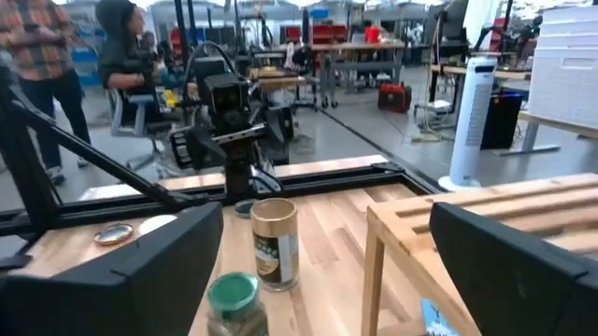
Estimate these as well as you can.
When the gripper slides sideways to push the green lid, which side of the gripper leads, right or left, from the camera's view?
left
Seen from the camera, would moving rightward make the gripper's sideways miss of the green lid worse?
yes
